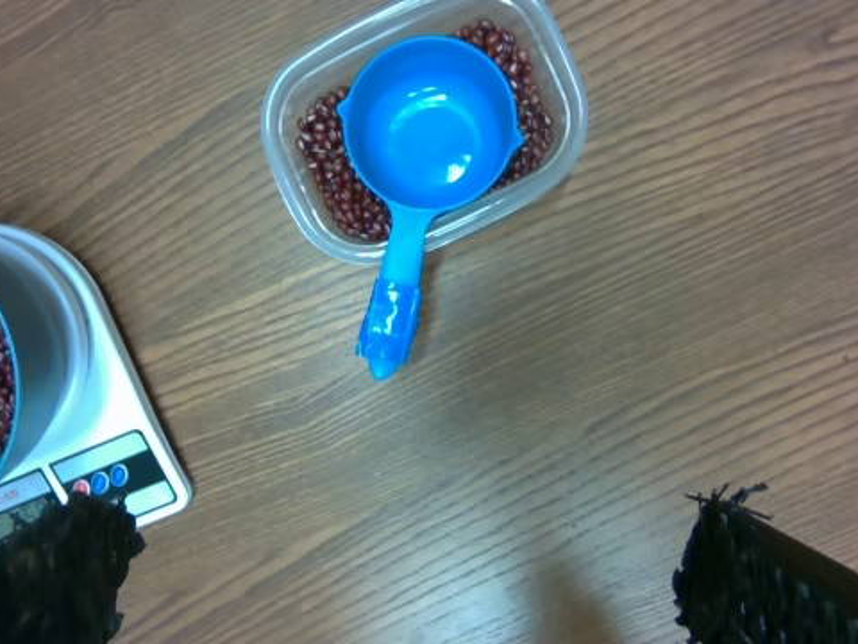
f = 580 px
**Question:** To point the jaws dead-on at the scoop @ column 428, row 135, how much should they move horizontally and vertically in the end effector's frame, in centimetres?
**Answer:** 0.7 right; 3.0 up

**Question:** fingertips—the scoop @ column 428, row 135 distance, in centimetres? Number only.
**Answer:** 27.0

